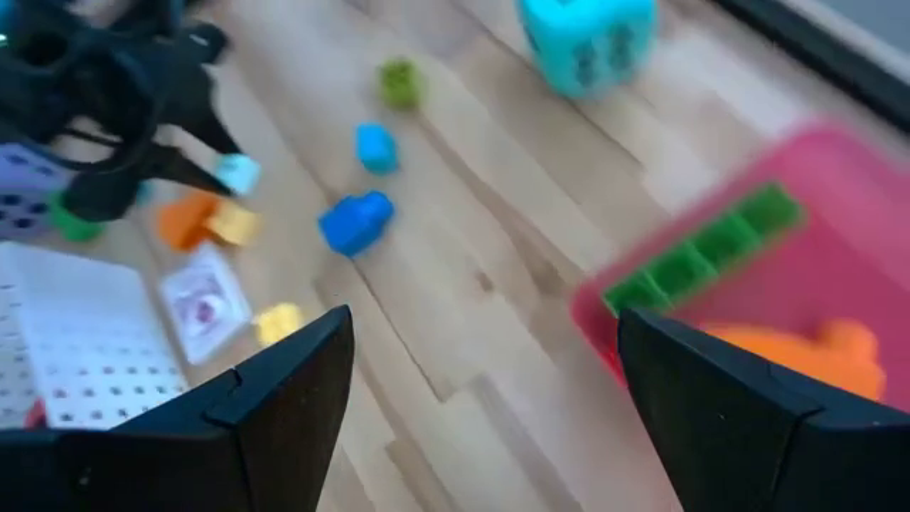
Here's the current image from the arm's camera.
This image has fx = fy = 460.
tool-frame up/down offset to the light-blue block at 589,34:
3.4 in up
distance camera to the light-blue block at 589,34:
12.2 in
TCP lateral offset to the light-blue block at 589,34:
3.2 in right
